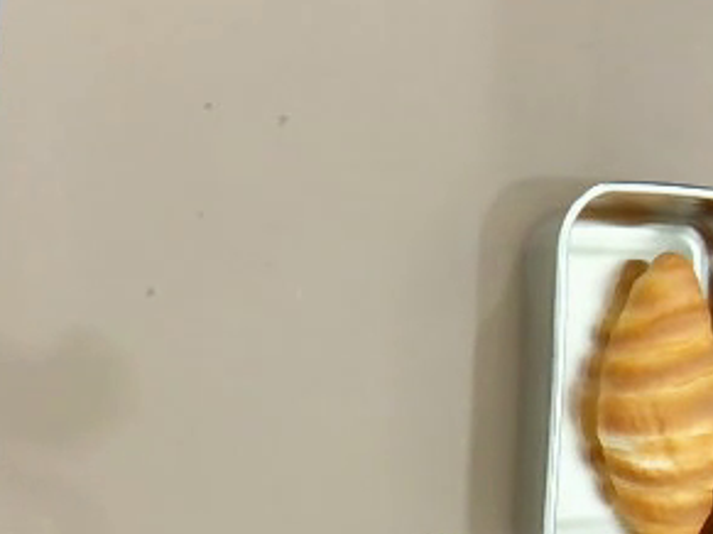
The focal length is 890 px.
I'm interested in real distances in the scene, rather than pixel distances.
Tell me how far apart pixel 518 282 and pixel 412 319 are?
0.057 metres

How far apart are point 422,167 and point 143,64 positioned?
13.5 cm

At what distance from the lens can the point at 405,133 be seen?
0.411 meters

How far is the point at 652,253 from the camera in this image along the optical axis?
1.451 ft

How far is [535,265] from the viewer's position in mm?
427

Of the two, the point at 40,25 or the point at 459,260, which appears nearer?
the point at 40,25

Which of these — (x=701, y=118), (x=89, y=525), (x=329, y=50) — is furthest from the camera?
(x=701, y=118)

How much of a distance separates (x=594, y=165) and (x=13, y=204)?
10.94 inches

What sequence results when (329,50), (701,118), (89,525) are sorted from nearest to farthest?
1. (89,525)
2. (329,50)
3. (701,118)

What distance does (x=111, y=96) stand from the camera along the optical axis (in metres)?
0.376

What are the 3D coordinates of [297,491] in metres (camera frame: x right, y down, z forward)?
(-0.025, 0.101, 0.392)

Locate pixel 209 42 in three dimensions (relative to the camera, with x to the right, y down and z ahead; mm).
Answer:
(-64, -102, 389)

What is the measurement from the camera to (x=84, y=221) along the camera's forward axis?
37.1cm

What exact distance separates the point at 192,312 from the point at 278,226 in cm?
5.4

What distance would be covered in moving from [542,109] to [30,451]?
0.290 m

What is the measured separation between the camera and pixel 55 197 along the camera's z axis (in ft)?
1.206

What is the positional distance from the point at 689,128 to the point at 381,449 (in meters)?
0.236

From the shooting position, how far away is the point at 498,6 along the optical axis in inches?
16.84

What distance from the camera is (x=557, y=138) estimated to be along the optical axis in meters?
0.432

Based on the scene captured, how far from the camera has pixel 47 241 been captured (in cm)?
36.6

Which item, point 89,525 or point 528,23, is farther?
point 528,23

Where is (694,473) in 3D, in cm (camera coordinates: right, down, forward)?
(16.3, 9.4, 39.5)

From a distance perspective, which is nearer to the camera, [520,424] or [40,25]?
[40,25]
